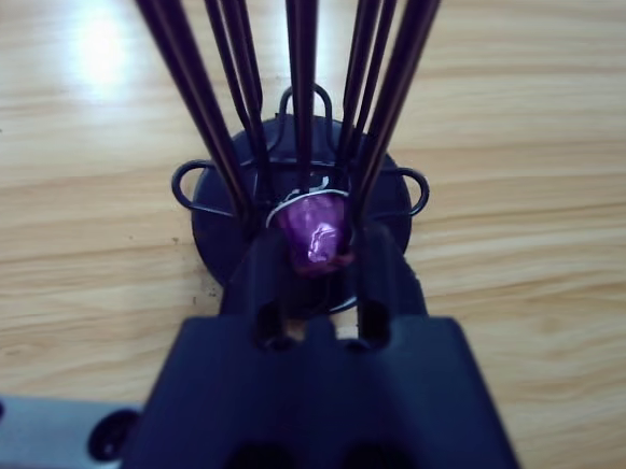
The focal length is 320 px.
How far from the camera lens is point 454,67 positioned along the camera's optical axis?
0.210 m

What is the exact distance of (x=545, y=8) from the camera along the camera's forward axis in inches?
9.22

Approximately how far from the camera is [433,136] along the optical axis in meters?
0.192

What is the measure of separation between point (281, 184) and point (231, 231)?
0.035 metres

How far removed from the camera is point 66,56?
7.58 inches

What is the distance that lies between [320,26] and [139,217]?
0.547 ft

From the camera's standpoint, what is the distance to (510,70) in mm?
212

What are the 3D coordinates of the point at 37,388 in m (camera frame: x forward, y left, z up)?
(0.137, 0.121, -0.068)

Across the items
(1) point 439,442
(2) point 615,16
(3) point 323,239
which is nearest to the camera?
(1) point 439,442

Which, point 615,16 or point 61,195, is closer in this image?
point 61,195

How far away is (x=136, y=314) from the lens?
0.490ft

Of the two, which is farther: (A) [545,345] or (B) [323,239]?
(A) [545,345]

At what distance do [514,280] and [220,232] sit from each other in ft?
0.506

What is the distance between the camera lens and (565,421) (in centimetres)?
14.6

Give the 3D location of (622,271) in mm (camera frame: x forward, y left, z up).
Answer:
(173, -174, -21)

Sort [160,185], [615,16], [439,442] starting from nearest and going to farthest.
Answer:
1. [439,442]
2. [160,185]
3. [615,16]

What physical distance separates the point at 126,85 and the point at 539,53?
269 millimetres

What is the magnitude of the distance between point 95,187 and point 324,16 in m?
0.178

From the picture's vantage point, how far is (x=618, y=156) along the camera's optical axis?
0.197 meters

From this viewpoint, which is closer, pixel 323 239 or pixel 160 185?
pixel 323 239

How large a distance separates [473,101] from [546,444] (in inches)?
7.57

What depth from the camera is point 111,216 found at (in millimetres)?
164

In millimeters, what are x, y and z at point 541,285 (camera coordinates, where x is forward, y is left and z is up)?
(167, -122, -27)
